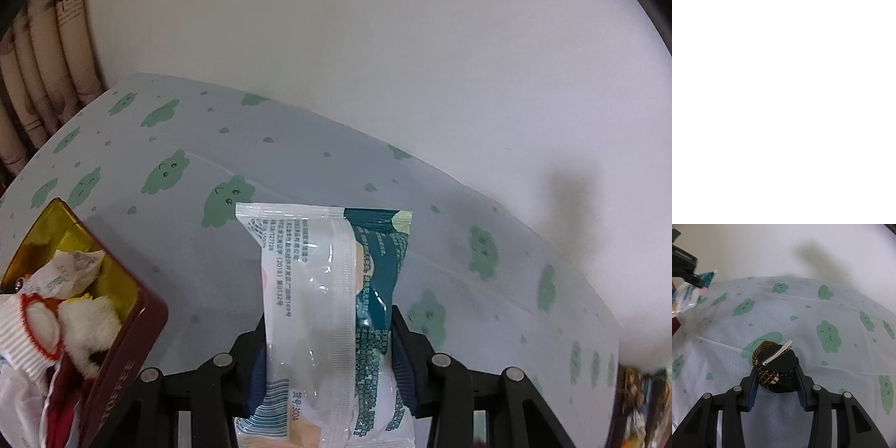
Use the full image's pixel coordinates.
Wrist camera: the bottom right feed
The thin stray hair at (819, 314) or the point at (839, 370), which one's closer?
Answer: The point at (839, 370) is closer to the camera.
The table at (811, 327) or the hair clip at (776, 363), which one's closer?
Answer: The hair clip is closer to the camera.
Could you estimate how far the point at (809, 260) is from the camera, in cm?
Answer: 25.6 centimeters or so.
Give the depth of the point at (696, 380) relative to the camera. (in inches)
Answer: The camera is 4.1 inches from the point at (696, 380).
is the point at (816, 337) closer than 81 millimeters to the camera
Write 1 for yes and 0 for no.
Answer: 0
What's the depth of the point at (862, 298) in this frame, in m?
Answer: It's 0.246 meters away.
